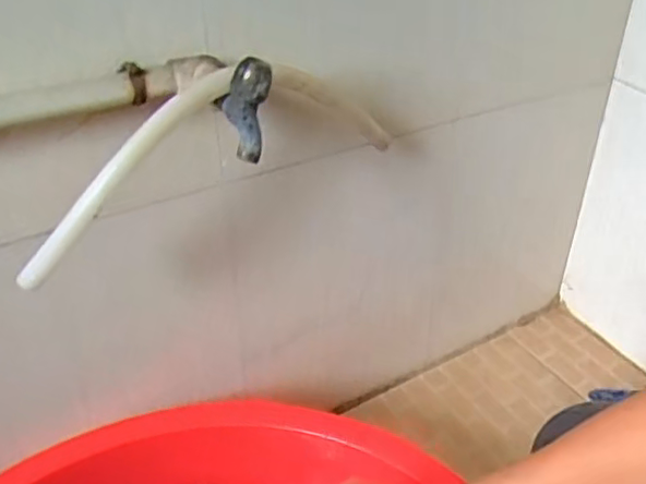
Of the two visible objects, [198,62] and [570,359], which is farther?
[570,359]

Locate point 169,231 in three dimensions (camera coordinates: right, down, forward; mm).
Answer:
(-153, -10, 686)

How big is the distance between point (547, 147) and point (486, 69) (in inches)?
8.49

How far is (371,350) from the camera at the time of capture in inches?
39.51

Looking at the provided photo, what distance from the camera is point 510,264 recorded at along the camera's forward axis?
113.6 centimetres

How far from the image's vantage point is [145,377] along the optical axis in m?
0.77

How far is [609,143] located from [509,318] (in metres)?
0.35

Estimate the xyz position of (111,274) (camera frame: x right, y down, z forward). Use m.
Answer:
(-0.210, 0.032, 0.684)

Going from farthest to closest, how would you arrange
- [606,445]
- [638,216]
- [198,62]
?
[638,216], [198,62], [606,445]

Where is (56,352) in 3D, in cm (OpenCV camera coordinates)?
(-26.8, 11.2, 69.6)

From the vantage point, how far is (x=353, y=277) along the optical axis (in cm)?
89.7

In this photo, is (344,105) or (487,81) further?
(487,81)

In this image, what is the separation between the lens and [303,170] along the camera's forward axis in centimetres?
72.6

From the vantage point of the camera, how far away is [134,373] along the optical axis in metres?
0.76

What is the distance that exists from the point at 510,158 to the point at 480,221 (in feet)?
0.37

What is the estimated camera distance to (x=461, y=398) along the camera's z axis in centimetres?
102.9

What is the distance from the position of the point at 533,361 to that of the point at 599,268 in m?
0.20

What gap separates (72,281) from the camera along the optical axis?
66.8 cm

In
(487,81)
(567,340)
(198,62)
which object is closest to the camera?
(198,62)

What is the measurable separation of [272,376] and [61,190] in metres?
0.39

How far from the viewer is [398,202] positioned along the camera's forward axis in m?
0.87

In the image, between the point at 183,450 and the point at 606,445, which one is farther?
the point at 183,450

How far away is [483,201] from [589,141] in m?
0.20
